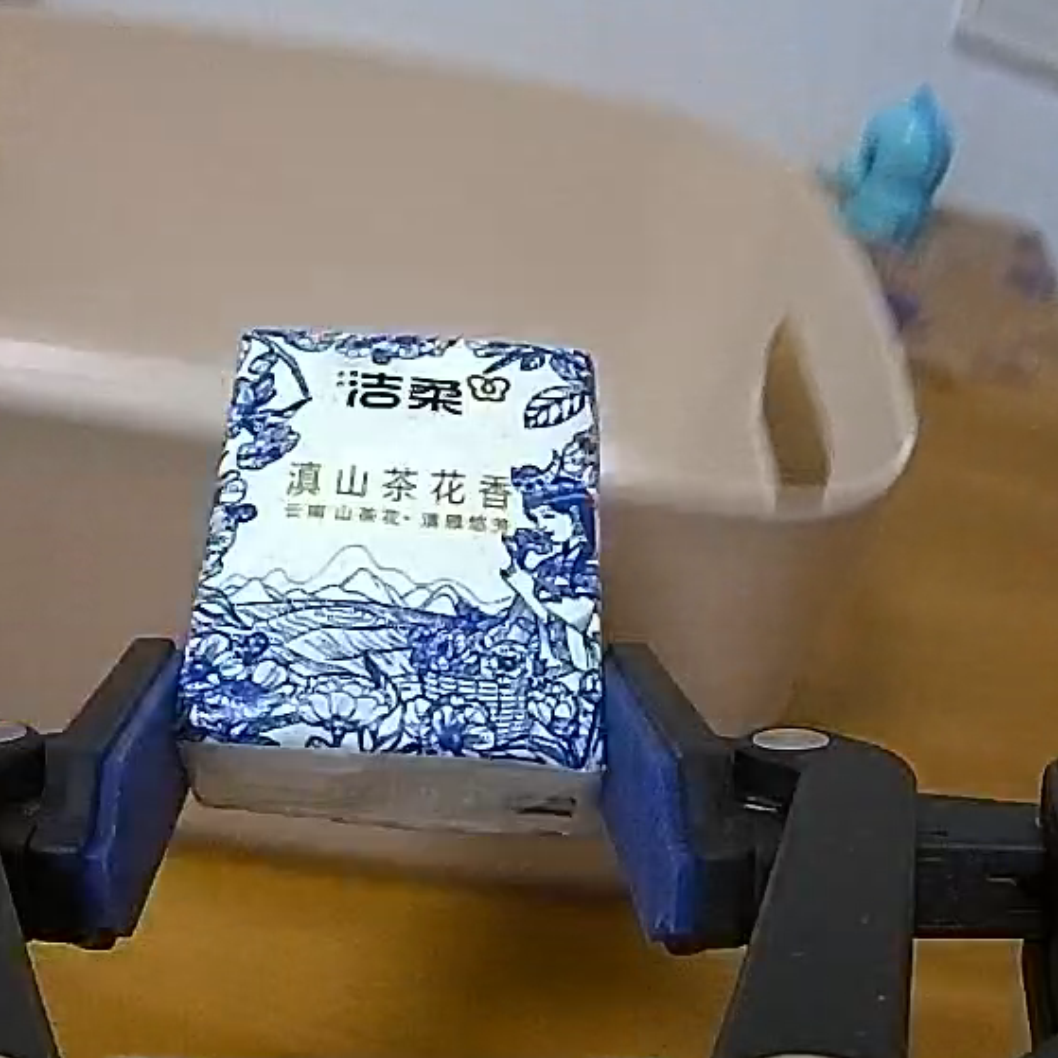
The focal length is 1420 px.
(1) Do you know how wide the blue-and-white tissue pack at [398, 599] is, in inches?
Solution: 1.6 inches.
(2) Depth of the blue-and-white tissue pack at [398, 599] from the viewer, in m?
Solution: 0.141 metres.
